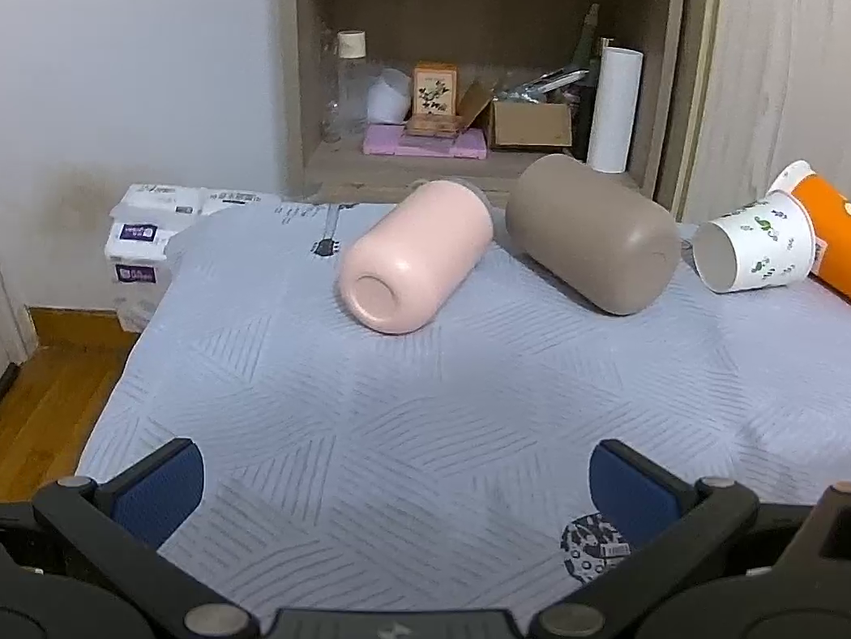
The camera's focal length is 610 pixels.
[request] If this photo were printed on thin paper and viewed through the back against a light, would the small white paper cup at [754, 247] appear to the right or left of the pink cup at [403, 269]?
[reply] left
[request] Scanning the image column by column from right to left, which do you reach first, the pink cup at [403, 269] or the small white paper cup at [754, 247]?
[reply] the small white paper cup
